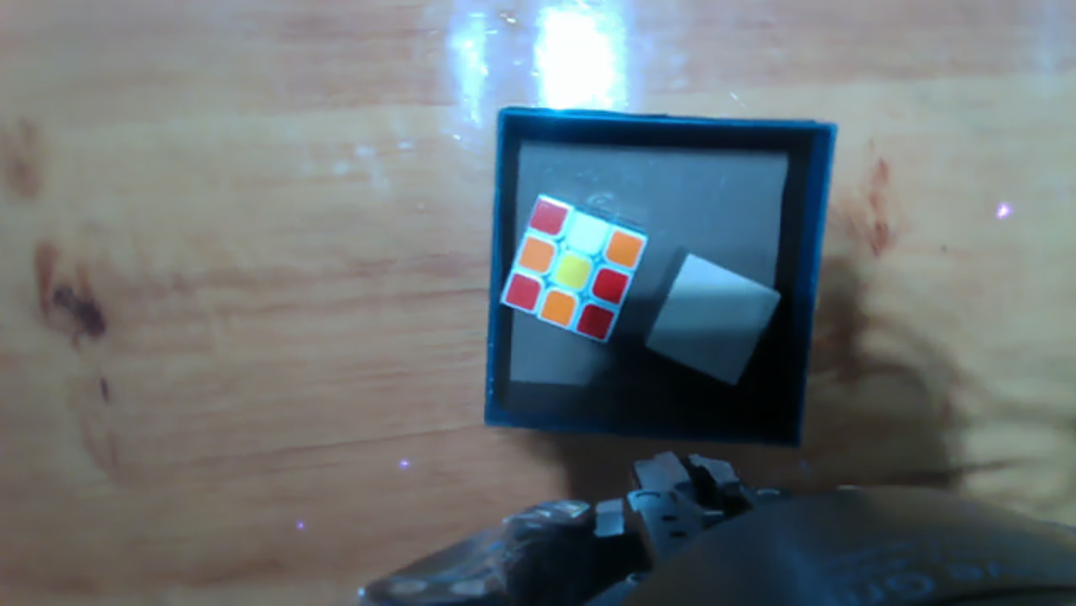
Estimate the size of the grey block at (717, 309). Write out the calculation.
Real size: about 4.9 cm
Edges: (691, 366), (734, 273)
Size in the image = sqrt((734 - 691)^2 + (366 - 273)^2) = 102 px
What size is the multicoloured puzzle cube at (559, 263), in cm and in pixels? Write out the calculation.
Real size: about 5.5 cm
Edges: (518, 247), (627, 290)
Size in the image = sqrt((627 - 518)^2 + (290 - 247)^2) = 117 px
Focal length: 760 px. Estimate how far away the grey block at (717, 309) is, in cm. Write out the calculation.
Distance = focal length * real size / size in the image = 760 * 4.9 / 102 = 36.5 cm
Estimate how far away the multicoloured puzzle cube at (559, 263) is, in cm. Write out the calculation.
Distance = focal length * real size / size in the image = 760 * 5.5 / 117 = 35.7 cm
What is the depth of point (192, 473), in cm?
45.1
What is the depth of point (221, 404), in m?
0.443
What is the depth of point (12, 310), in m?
0.438
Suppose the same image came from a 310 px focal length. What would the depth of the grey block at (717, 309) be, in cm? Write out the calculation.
Distance = focal length * real size / size in the image = 310 * 4.9 / 102 = 14.9 cm
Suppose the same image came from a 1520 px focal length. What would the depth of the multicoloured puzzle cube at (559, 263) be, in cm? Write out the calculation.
Distance = focal length * real size / size in the image = 1520 * 5.5 / 117 = 71.5 cm
